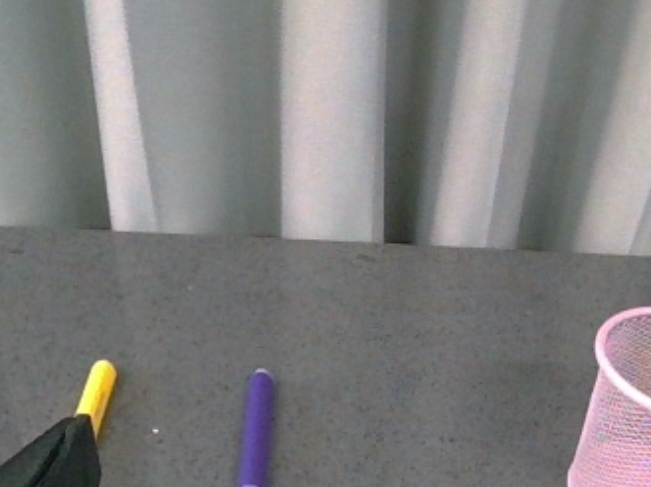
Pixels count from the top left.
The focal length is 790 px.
### Side of the yellow marker with respect to the end effector: left or right?
Left.

### How much do the fingers need to go left or right to get in line with the purple pen? In mm, please.
54mm to the left.

### Along the gripper's pointing direction, how far is the fingertip plane from the purple pen? In mm, please.
Roughly 255mm.

### For the gripper to line up with the purple pen, what vertical move in the gripper's frame is needed? In mm, please.
229mm down.

### I need the approach-axis distance from the fingertips to the yellow marker. In mm, please.
Roughly 310mm.

